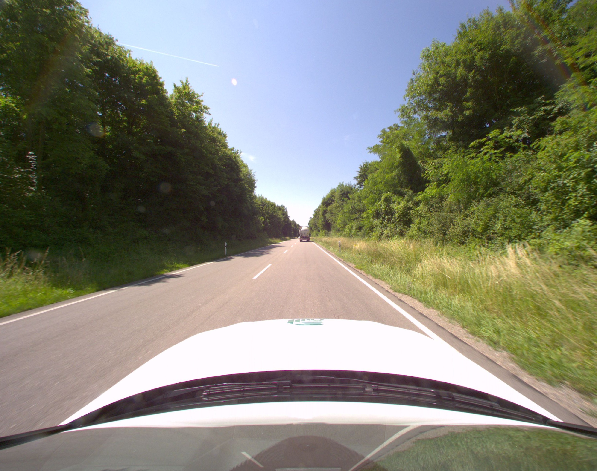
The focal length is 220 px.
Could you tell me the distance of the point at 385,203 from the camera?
63.7 ft

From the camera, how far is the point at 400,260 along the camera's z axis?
29.1 ft

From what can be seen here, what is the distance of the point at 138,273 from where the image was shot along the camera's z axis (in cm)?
929

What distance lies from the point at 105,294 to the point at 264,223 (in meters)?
59.3

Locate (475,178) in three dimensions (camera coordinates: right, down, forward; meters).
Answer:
(8.35, -2.68, 10.83)

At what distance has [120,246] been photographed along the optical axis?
42.4ft

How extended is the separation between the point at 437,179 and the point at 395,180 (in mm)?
4665

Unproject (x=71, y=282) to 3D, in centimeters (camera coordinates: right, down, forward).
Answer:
(-762, 156, 734)

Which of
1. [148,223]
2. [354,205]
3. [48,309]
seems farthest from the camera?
[354,205]

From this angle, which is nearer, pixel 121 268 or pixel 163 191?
pixel 121 268

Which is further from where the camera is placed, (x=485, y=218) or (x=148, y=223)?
(x=148, y=223)

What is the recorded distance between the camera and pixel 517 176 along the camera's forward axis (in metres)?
9.13

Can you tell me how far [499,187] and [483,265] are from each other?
680 centimetres

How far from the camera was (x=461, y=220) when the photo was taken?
34.7 feet

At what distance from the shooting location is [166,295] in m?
6.01

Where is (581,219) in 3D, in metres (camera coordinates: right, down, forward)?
(7.91, -0.42, 6.34)

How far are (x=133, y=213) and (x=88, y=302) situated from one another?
1419cm

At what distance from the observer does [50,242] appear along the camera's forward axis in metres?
9.89

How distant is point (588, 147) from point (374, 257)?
783cm

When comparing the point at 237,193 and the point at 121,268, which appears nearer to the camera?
the point at 121,268

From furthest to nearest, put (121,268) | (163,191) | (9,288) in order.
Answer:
(163,191)
(121,268)
(9,288)

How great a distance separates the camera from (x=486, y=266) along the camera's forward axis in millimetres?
4828

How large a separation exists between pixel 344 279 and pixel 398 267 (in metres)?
2.50
